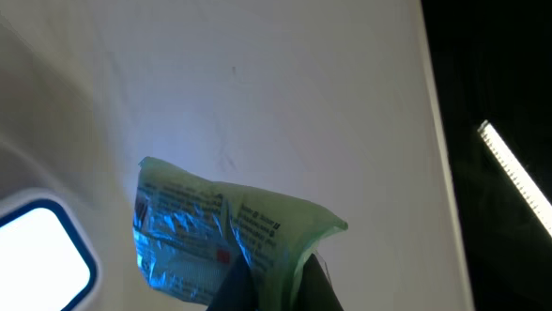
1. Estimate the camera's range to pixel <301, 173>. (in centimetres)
Somewhere near 24.7 centimetres.
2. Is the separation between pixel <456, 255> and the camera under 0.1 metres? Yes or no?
No.
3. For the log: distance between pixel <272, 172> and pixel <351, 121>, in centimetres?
~7.4 centimetres
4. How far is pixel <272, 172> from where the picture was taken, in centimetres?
Approximately 24.6 centimetres.
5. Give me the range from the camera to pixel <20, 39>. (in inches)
8.6 inches, roughly.
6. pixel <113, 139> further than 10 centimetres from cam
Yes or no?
Yes.
